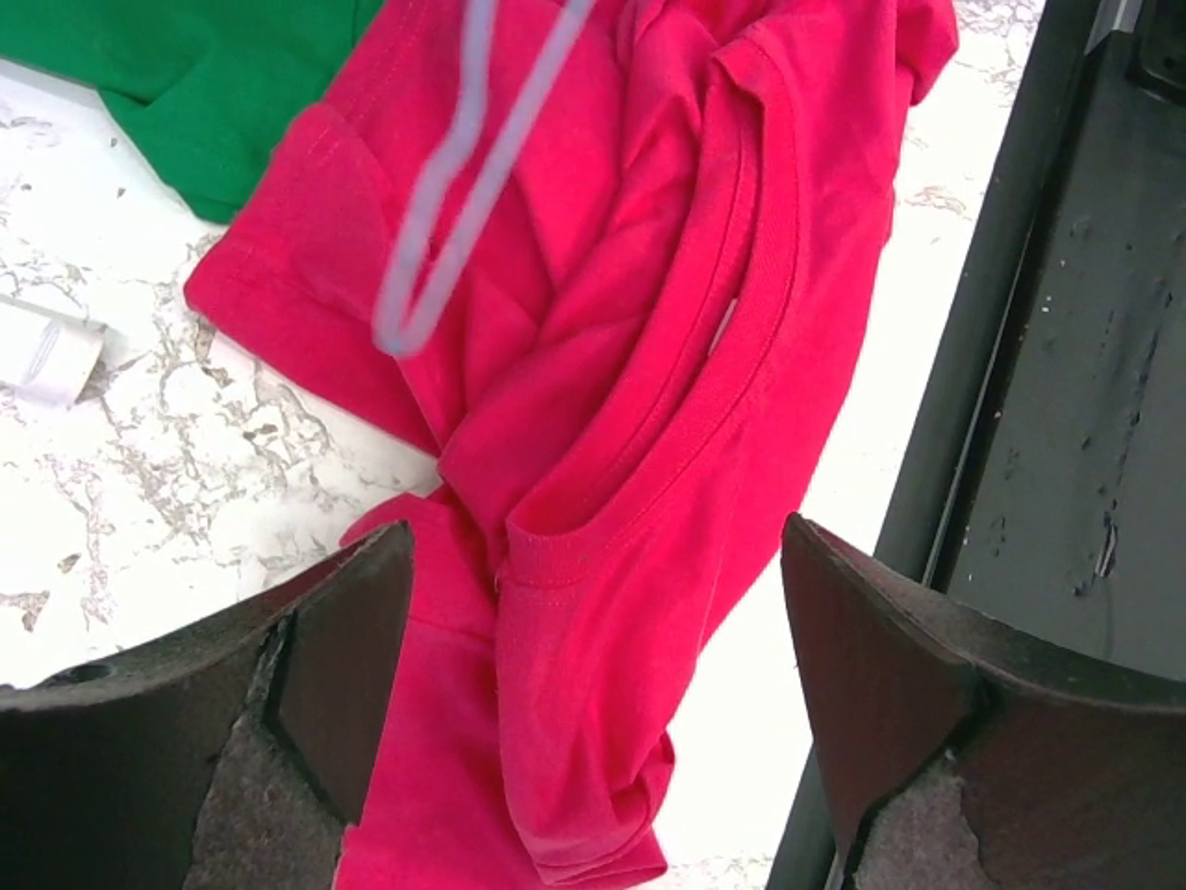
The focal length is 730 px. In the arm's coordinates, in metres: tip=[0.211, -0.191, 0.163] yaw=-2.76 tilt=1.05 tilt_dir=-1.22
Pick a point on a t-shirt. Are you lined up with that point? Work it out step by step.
T-shirt: pixel (623, 390)
Spot straight below the gripper: (586, 552)
Gap right in the image ≈ 0.014 m
Gap up in the image ≈ 0.058 m
Image right, in the arm's axes = (cos(yaw), sin(yaw)) = (cos(-2.76), sin(-2.76)) = (-0.928, -0.372)
Image up, in the arm's axes = (-sin(yaw), cos(yaw)) = (0.372, -0.928)
Move = gap right × image right + gap up × image up = 0.014 × (-0.928, -0.372) + 0.058 × (0.372, -0.928) = (0.009, -0.059) m
Goal = tip + move = (0.211, -0.191) + (0.009, -0.059) = (0.220, -0.250) m
Length of the move = √(0.009² + (-0.059)²) = 0.060 m
Lined up (within 0.02 m)? 0.060 ≥ 0.02, so no
